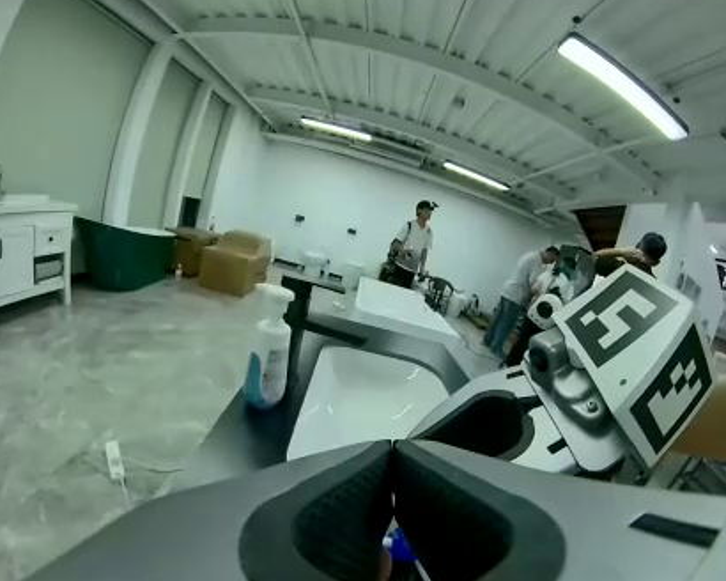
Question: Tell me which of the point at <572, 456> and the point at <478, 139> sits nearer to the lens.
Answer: The point at <572, 456>

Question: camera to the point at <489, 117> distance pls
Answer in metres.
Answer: 3.04 metres

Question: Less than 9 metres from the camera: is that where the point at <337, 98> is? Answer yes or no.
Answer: Yes

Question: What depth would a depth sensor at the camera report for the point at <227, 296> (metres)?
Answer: 3.08 metres

